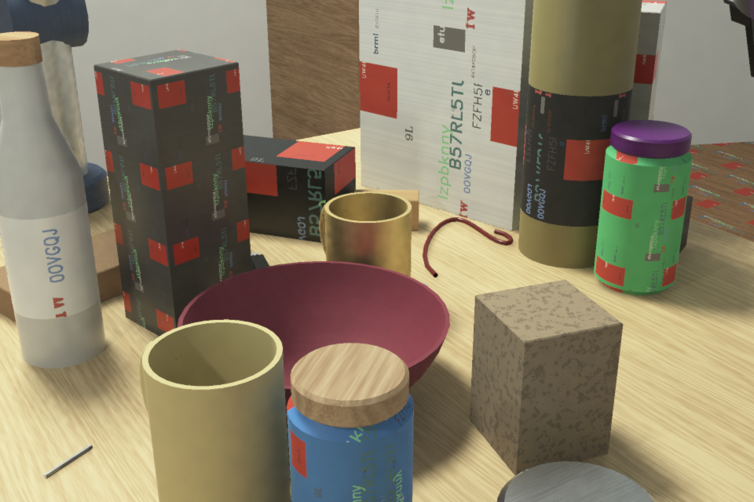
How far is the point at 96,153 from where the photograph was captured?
3.26 meters

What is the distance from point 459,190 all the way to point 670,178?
0.25 metres

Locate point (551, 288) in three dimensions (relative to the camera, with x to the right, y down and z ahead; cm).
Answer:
(10.8, 2.3, 56.9)

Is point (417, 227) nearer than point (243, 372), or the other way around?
point (243, 372)

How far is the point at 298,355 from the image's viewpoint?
26.21 inches

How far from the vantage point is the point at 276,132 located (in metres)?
3.31

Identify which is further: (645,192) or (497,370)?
(645,192)

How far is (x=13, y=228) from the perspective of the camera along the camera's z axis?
618 millimetres

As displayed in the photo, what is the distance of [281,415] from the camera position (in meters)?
0.48

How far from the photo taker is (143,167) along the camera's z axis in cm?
64.4

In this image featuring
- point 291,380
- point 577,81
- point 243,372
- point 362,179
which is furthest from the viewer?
point 362,179

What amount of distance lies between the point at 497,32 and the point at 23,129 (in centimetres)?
42.8

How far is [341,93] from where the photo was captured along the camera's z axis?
2.88 metres

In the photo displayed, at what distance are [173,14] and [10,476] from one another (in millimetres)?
2774

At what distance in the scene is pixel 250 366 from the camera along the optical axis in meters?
0.52

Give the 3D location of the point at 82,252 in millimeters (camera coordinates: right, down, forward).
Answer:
(-206, 1, 644)

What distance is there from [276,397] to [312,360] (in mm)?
33
